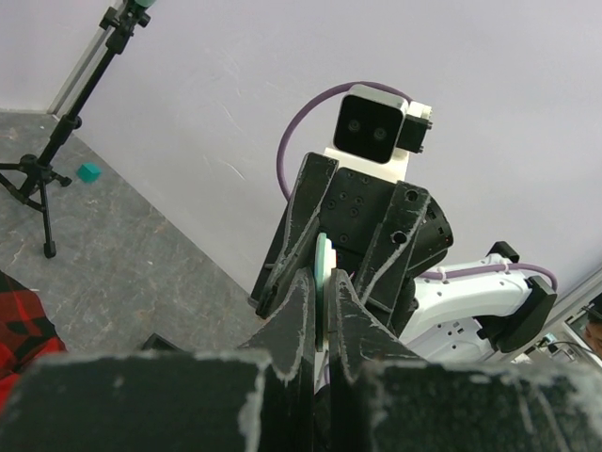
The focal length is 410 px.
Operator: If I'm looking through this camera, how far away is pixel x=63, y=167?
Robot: 74.9 cm
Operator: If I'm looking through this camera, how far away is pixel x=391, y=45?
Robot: 72.9 cm
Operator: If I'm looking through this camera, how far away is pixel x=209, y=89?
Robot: 81.7 cm
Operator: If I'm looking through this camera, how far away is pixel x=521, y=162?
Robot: 72.9 cm
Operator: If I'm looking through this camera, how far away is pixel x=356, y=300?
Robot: 11.0 cm
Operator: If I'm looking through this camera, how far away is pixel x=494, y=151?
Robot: 73.4 cm
